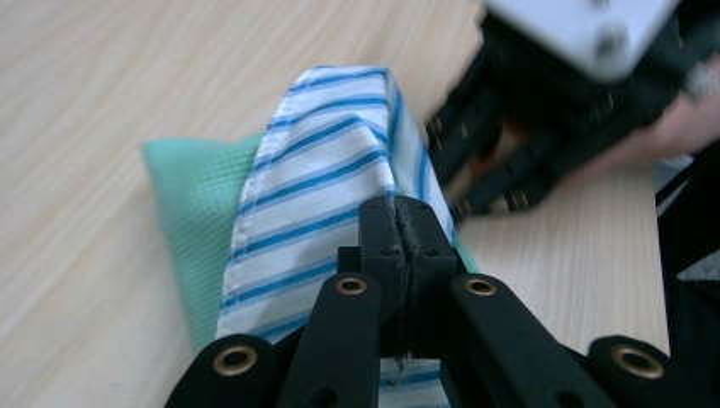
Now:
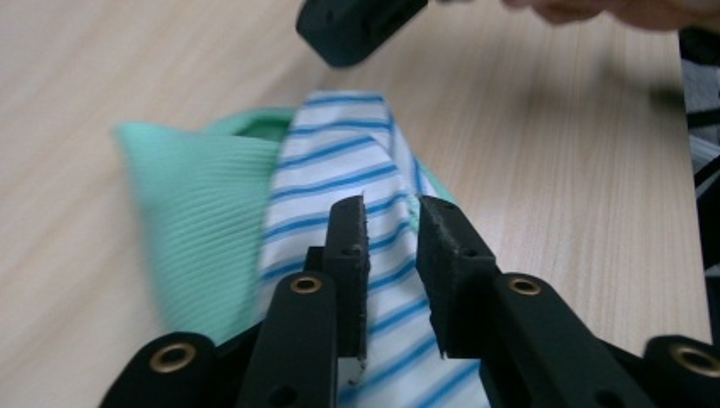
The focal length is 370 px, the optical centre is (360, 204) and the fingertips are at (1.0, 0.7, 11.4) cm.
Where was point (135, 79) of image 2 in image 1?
[164, 104]
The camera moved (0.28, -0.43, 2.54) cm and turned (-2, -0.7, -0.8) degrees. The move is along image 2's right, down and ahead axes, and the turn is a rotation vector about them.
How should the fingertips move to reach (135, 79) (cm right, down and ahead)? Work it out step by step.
Match in image 1: (164, 104)
Lens distortion: small, but there's too little parallax to triangulate reliably
Estimated depth ≈ 19.3 cm
Right of the camera ≈ -11.9 cm
Down from the camera ≈ -6.6 cm
Offset = (right, down, depth) - fingertips = (-11.9, -6.6, 19.3) - (1.0, 0.7, 11.4) = (-12.9, -7.3, 7.9) cm
Between the fingers? no
